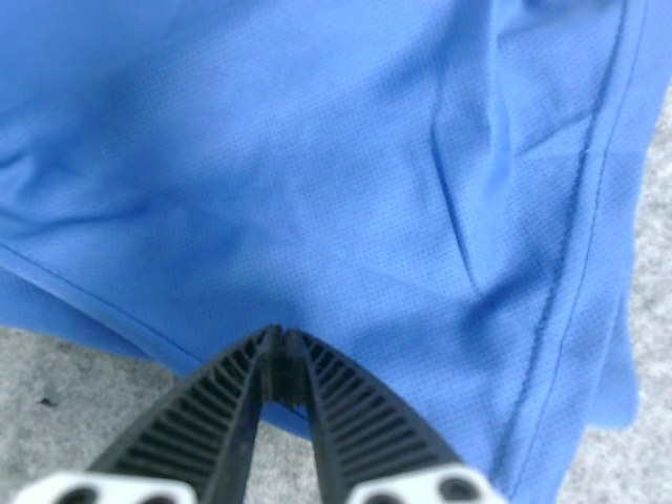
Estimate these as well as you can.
Prompt: Depth ordering question: pixel <378, 449> in front of pixel <192, 321> relative to the camera? Format: JSON
Response: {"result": true}

Prompt: Tell me the distance from the viewpoint to the shirt at <347, 156>. Measure in meters. Format: JSON
Response: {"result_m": 0.153}

Prompt: Depth reading at pixel <529, 65> in meters? Format: JSON
Response: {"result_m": 0.153}

Prompt: how far away is pixel <630, 95> from the camera in this shot
Measure in meters. Format: JSON
Response: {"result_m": 0.151}

Prompt: is the camera less than 0.07 m away from pixel <448, 81>
Format: JSON
Response: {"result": false}

Prompt: What's the range from the camera to pixel <229, 334> in meters? Format: JSON
Response: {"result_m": 0.148}

